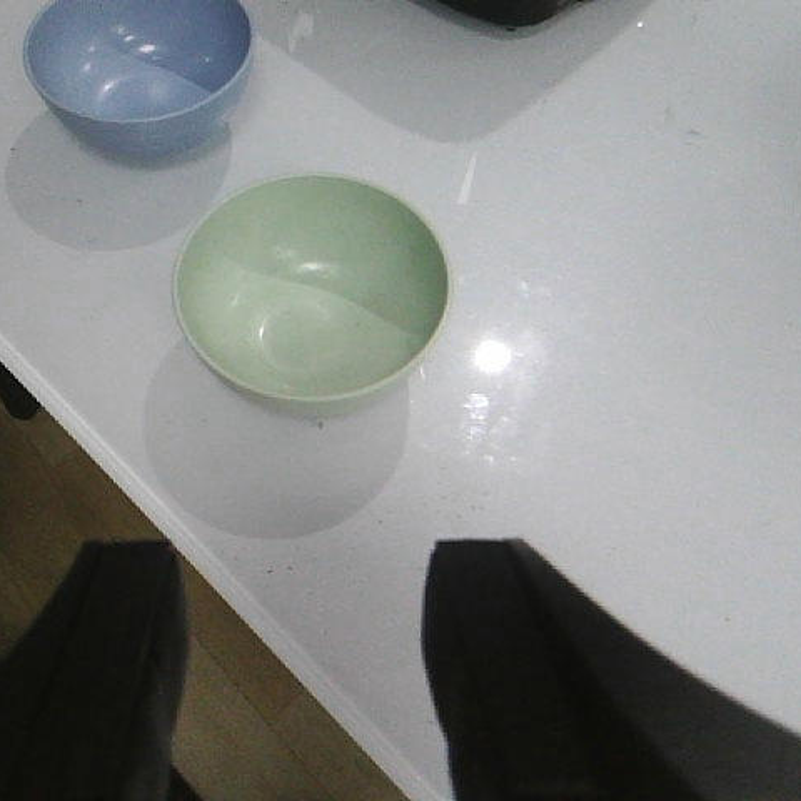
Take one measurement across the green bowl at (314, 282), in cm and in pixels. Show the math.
Real span ≈ 12.7 cm
Opposite edges: (206, 219), (417, 360)
Span in the image = sqrt((417 - 206)^2 + (360 - 219)^2) = 254 px
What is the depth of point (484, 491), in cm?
39.9
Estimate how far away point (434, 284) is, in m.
0.40
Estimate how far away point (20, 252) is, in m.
0.48
